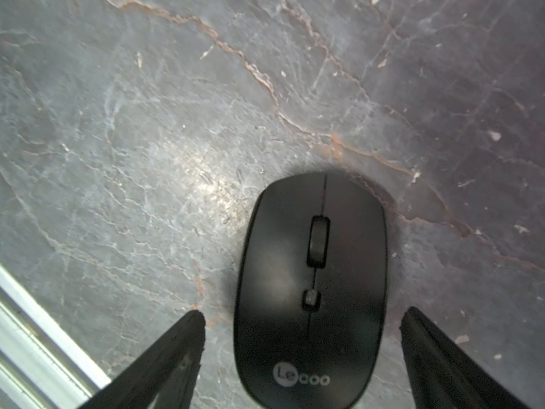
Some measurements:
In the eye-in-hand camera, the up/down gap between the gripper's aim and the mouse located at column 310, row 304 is 18 millimetres up.
